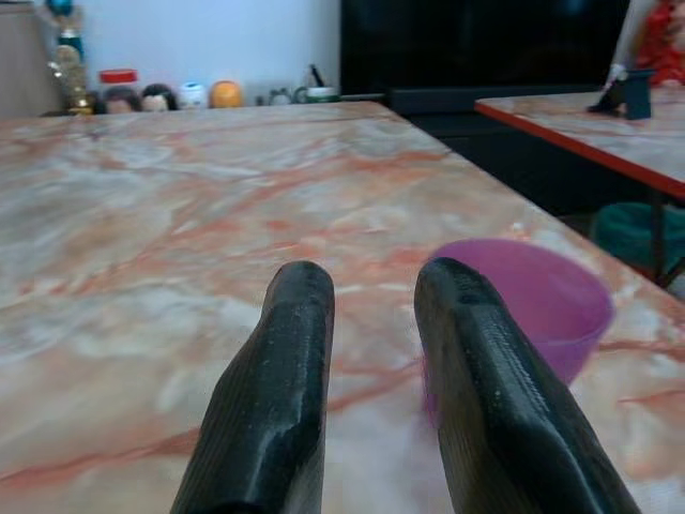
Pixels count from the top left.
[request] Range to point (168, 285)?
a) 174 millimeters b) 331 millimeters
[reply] b) 331 millimeters
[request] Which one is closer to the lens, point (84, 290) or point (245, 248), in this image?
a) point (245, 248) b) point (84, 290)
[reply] b) point (84, 290)
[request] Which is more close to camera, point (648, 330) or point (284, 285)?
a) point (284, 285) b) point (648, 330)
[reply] a) point (284, 285)
